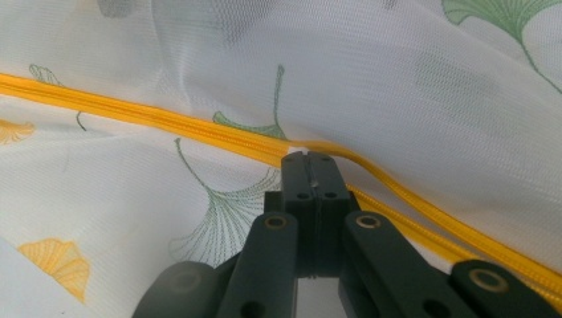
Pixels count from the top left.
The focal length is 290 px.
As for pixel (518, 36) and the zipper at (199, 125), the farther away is the zipper at (199, 125).
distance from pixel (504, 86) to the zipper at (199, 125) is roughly 0.14 metres
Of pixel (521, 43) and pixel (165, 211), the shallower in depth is pixel (521, 43).
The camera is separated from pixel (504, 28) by 0.12 metres.
